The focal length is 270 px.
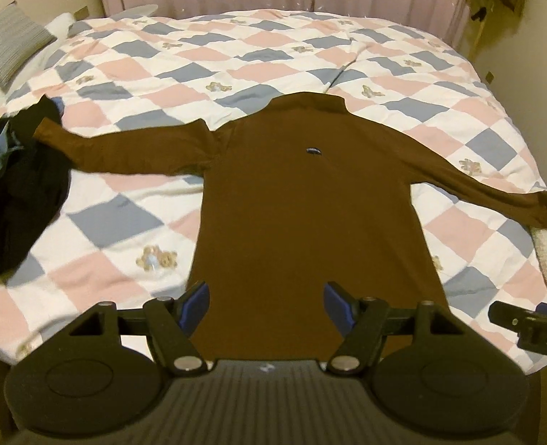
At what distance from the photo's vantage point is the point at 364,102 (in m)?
0.66

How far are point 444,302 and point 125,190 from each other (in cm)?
64.4

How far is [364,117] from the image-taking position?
0.62 meters

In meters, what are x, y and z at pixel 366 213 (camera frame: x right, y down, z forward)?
(0.170, -0.016, 0.467)

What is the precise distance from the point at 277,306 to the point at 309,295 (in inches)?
2.02

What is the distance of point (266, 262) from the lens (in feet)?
1.36

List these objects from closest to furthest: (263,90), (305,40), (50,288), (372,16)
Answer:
1. (50,288)
2. (263,90)
3. (305,40)
4. (372,16)

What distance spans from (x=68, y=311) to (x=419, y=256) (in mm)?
638

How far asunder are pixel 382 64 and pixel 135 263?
961mm

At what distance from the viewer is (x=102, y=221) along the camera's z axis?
1.434 feet

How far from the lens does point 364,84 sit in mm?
696

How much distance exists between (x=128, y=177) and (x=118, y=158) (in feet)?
0.23

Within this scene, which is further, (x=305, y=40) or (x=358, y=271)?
(x=305, y=40)

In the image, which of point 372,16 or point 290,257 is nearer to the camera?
point 290,257

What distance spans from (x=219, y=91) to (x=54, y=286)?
626mm

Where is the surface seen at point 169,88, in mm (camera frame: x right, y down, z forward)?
(-300, -389, 660)

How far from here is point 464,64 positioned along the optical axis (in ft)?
2.71

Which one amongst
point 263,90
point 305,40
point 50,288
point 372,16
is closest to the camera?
point 50,288

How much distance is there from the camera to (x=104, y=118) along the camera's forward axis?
56.7cm

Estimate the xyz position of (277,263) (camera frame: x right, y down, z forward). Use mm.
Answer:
(6, 64, 416)

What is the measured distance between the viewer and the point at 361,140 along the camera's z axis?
22.24 inches

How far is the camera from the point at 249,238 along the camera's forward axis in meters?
0.43

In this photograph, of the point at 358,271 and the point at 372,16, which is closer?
the point at 358,271
